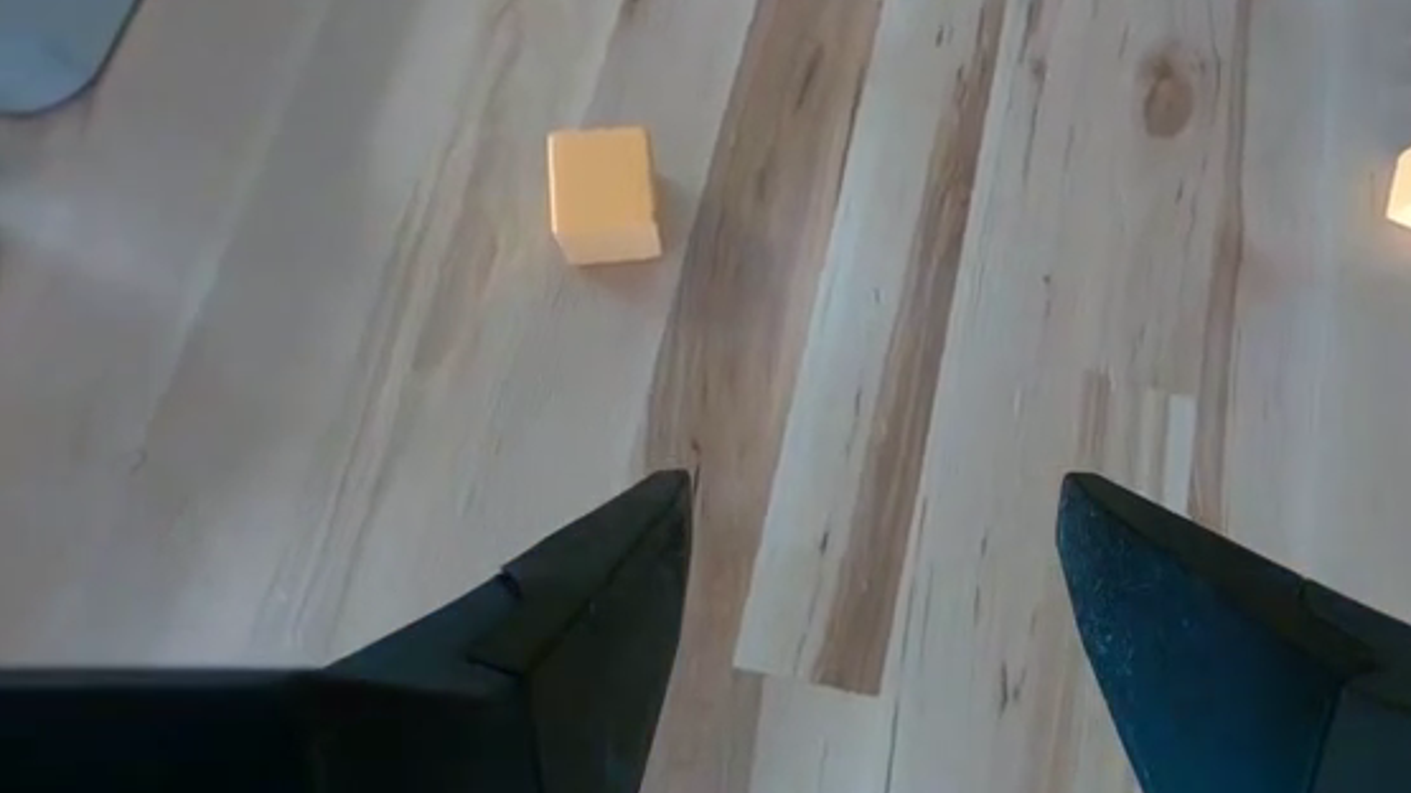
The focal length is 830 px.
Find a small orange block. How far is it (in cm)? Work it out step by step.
Position in the image: (601, 176)
Edges: (597, 131), (608, 262)
Apparent span = sqrt((608 - 597)^2 + (262 - 131)^2) = 131 px
Actual span ≈ 3.8 cm
Distance = focal length * actual span / apparent span = 830 * 3.8 / 131 = 24.1 cm
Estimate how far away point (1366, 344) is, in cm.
28.1
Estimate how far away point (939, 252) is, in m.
0.270
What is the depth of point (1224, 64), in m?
0.300
